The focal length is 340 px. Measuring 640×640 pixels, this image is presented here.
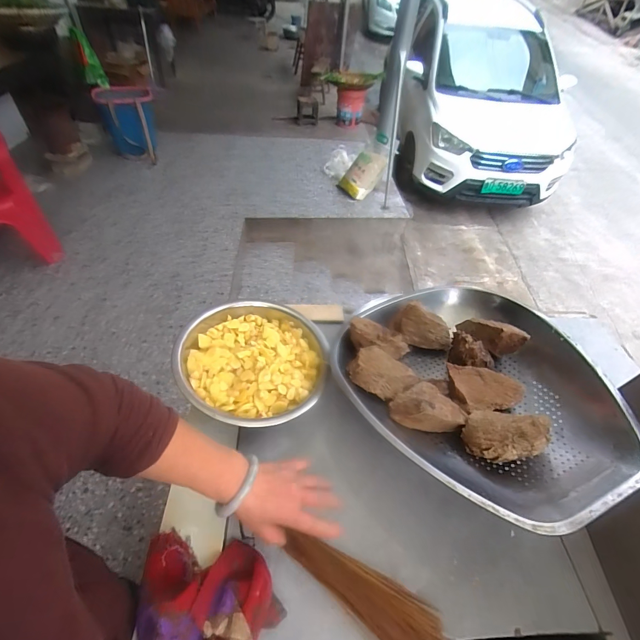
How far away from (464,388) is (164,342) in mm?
1471

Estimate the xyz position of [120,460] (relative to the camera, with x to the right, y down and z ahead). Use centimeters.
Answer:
(-20.8, 14.6, 35.8)

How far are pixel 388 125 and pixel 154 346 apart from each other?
88.05 inches

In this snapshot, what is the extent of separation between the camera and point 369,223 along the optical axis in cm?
270.3

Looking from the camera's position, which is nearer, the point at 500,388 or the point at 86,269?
the point at 500,388

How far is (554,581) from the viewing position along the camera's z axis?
509 millimetres

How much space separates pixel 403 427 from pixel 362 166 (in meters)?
2.543

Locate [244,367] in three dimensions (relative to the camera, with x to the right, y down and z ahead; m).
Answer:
(-0.140, 0.089, 0.635)

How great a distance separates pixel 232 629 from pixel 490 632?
0.340m

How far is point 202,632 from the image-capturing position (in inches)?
15.88

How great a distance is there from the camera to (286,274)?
241.4 cm

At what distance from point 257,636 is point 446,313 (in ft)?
1.993

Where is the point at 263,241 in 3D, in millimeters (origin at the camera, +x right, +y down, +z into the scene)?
(-433, -602, 2650)

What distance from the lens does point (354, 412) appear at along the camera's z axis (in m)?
0.634

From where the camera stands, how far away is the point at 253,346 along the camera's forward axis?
671 mm

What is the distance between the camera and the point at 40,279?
1.869 meters

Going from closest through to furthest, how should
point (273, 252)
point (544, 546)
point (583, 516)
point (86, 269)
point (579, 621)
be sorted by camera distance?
point (583, 516), point (579, 621), point (544, 546), point (86, 269), point (273, 252)

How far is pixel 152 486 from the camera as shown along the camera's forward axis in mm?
1227

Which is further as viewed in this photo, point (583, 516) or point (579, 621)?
point (579, 621)

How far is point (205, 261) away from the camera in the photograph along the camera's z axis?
2109 millimetres

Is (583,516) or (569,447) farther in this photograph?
(569,447)

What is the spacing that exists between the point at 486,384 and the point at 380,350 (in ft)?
0.604

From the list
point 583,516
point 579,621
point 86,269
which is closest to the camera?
point 583,516
